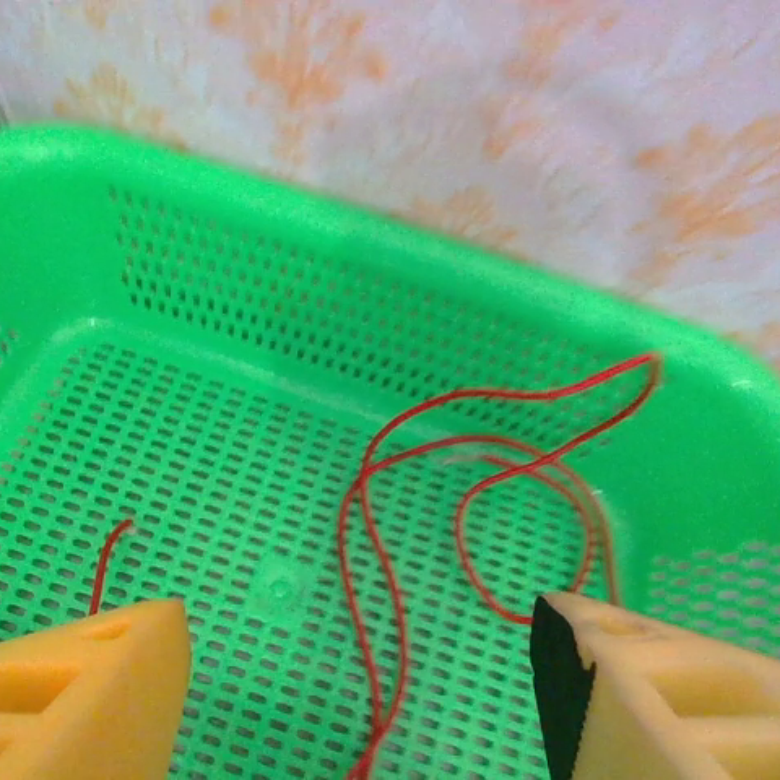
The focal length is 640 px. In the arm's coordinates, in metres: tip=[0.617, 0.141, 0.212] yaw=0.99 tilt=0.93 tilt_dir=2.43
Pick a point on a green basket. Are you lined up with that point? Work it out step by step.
Green basket: pixel (98, 329)
Spot straight below the gripper: (282, 683)
Gap right in the image ≈ -0.099 m
Gap up in the image ≈ 0.160 m
Image right, in the arm's axes = (cos(yaw), sin(yaw)) = (cos(0.99), sin(0.99)) = (0.549, 0.836)
Image up, in the arm's axes = (-sin(yaw), cos(yaw)) = (-0.836, 0.549)
Move = gap right × image right + gap up × image up = -0.099 × (0.549, 0.836) + 0.160 × (-0.836, 0.549) = (-0.188, 0.005) m
Target = tip + move = (0.617, 0.141) + (-0.188, 0.005) = (0.429, 0.146) m
Distance to move = √((-0.188)² + 0.005²) = 0.188 m
Lined up (within 0.02 m)? 0.188 ≥ 0.02, so no
